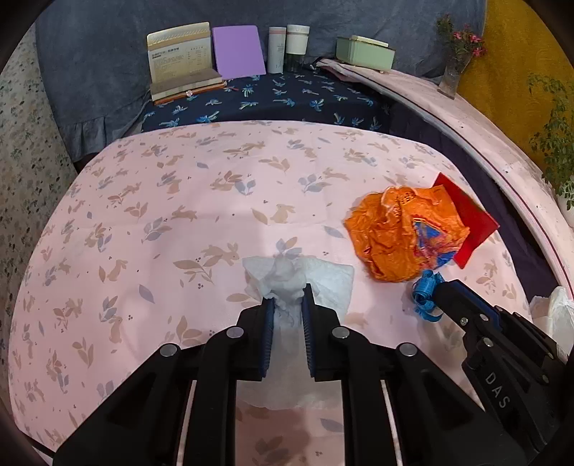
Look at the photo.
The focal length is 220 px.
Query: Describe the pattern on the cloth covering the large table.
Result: scattered leaves and flowers
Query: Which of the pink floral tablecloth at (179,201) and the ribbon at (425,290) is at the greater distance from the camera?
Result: pink floral tablecloth
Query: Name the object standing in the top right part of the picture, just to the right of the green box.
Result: It is a vase holding a plant with red flowers.
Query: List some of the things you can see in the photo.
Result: tablecloth, crumpled orange wrapper, purple card, green box, potted plants, black gripper
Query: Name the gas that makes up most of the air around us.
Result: Nitrogen makes up most of Earth's air.
